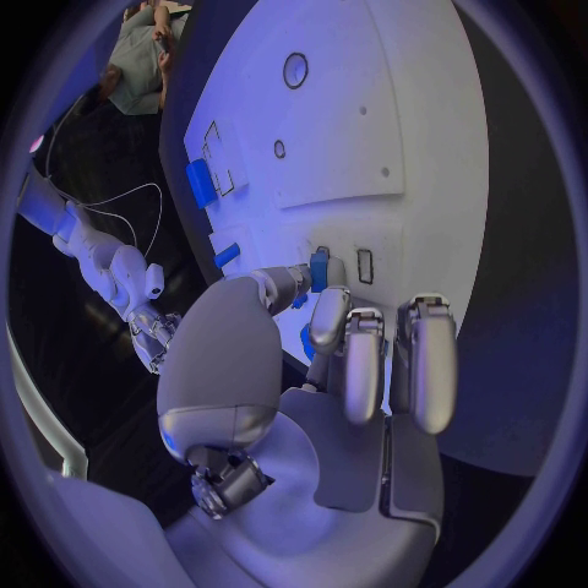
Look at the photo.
### Tell me the distance between the surface at (297, 235) and the surface at (344, 164).
2.9 inches.

### In three-dimensional space, how far apart are the surface at (365, 135) and the surface at (403, 289)?
3.5 inches.

### does the camera sit more than 2.2 inches from the surface at (403, 289)
Yep.

### quick q: the surface at (365, 135) farther from cam than the surface at (297, 235)?
Nope.

### Judging from the image, how far is the surface at (330, 131) from the surface at (393, 123)?
1.6 inches.

